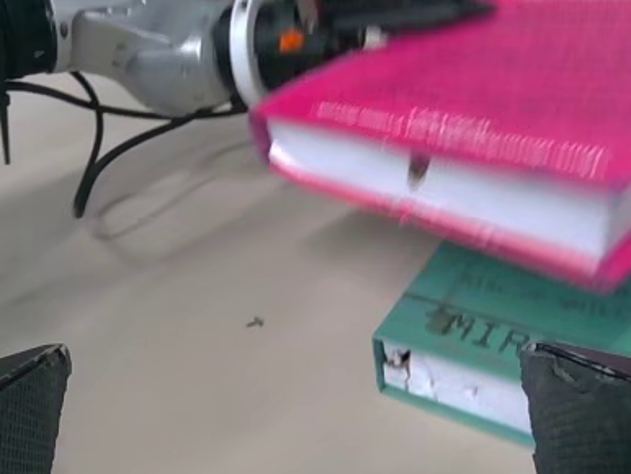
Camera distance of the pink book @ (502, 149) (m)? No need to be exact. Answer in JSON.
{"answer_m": 0.20}
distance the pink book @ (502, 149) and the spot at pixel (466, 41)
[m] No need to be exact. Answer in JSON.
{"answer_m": 0.10}
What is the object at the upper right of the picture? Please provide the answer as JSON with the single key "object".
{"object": "book"}
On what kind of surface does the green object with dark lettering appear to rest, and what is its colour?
A flat, beige surface
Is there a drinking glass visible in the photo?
No, there is no drinking glass visible in the photo.
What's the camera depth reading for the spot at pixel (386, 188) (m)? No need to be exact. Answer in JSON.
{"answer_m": 0.24}
